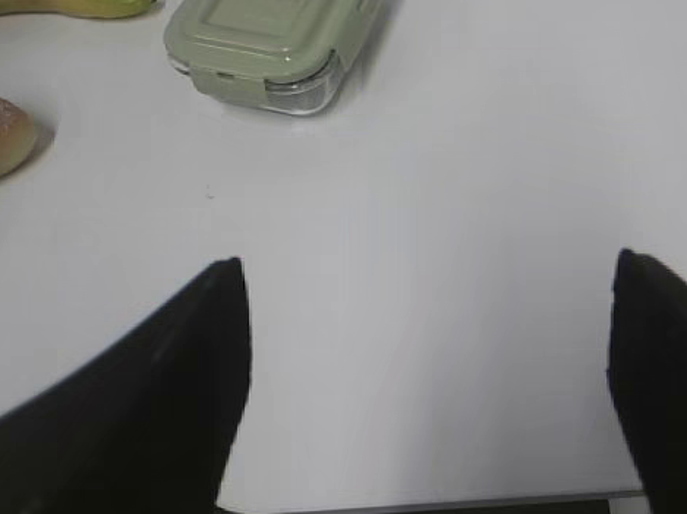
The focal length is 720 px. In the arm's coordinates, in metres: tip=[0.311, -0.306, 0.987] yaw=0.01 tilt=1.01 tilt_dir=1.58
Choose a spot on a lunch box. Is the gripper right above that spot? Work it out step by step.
Lunch box: pixel (279, 8)
Where the gripper would land: (424, 505)
Offset right in the image ≈ -0.080 m
Offset up in the image ≈ 0.249 m
Image right, in the arm's axes = (cos(yaw), sin(yaw)) = (cos(0.01), sin(0.01)) = (1.000, 0.010)
Image up, in the arm's axes = (-sin(yaw), cos(yaw)) = (-0.010, 1.000)
Move = offset right × image right + offset up × image up = -0.080 × (1.000, 0.010) + 0.249 × (-0.010, 1.000) = (-0.082, 0.248) m
New position = tip + move = (0.311, -0.306) + (-0.082, 0.248) = (0.229, -0.058) m
Distance to move = √((-0.082)² + 0.248²) = 0.261 m
Lined up (within 0.02 m)? 0.261 ≥ 0.02, so no
